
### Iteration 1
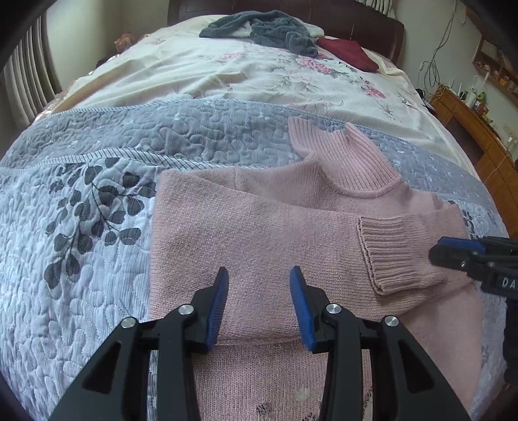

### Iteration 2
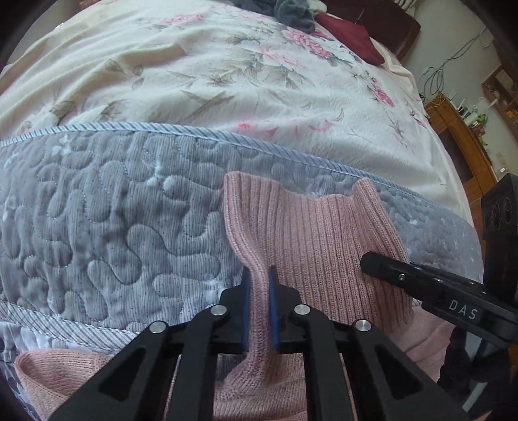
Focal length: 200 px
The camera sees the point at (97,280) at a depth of 9.0 cm.
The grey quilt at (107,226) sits 9.6 cm from the camera.
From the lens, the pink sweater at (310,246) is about 15.1 cm away.
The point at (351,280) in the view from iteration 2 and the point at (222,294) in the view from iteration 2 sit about 10.8 cm from each other.
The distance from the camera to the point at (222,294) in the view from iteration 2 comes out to 9.3 cm.
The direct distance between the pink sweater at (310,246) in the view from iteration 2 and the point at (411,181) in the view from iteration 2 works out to 24.9 cm.
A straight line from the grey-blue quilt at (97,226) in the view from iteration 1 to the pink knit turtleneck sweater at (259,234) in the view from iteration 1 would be 16.7 cm long.
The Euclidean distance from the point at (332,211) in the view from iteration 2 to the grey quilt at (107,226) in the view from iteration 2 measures 17.4 cm.
